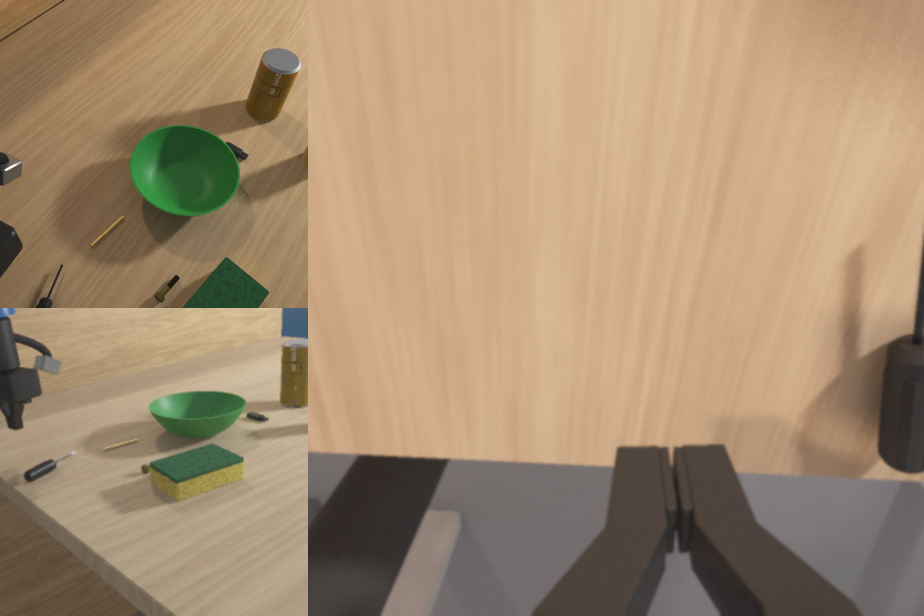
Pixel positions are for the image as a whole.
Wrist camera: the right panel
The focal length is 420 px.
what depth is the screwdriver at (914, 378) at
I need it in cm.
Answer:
13.2 centimeters
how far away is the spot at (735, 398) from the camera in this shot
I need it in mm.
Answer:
155 millimeters
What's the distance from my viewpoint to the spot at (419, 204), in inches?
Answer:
4.8 inches
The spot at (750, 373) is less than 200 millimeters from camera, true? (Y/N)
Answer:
Y
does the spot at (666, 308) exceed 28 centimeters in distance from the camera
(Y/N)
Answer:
N
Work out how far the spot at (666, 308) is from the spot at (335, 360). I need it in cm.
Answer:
11.2 centimeters
